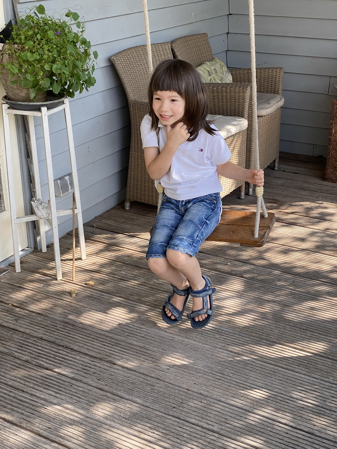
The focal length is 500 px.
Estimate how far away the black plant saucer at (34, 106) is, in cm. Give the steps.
Edge pixels: (2, 100), (65, 97)
True span ~ 29.6 cm
Apparent span = sqrt((65 - 2)**2 + (100 - 97)**2) = 63 px
Distance = focal length * true span / apparent span = 500 * 29.6 / 63 = 234.9 cm
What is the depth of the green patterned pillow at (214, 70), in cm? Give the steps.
Edge pixels: (196, 70), (229, 70)
True span ~ 23.9 cm
Apparent span = 229 - 196 = 33 px
Distance = focal length * true span / apparent span = 500 * 23.9 / 33 = 362.1 cm
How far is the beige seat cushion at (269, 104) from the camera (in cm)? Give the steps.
Edge pixels: (257, 102), (284, 102)
True span ~ 19.4 cm
Apparent span = 284 - 257 = 27 px
Distance = focal length * true span / apparent span = 500 * 19.4 / 27 = 359.3 cm
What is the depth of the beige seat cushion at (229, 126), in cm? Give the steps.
Edge pixels: (206, 118), (247, 123)
True span ~ 25.6 cm
Apparent span = sqrt((247 - 206)**2 + (123 - 118)**2) = 41 px
Distance = focal length * true span / apparent span = 500 * 25.6 / 41 = 312.2 cm
